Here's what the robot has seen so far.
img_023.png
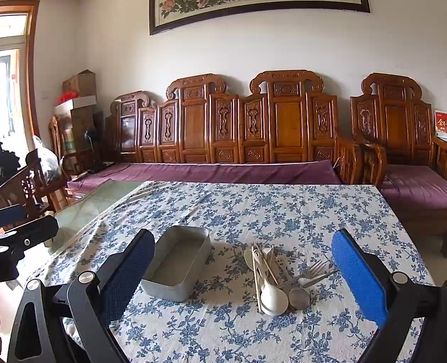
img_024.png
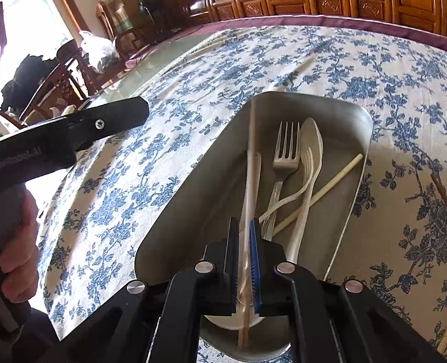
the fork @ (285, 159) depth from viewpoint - 0.2 m
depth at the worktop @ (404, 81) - 0.2 m
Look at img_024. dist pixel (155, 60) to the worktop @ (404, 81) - 0.7 m
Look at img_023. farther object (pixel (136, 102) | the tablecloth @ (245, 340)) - Pixel (136, 102)
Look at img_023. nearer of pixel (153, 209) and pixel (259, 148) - Pixel (153, 209)
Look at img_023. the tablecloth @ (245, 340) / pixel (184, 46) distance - 1.9 m
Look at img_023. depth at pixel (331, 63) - 1.2 m
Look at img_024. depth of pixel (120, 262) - 0.2 m
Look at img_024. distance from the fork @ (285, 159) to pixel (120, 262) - 0.2 m
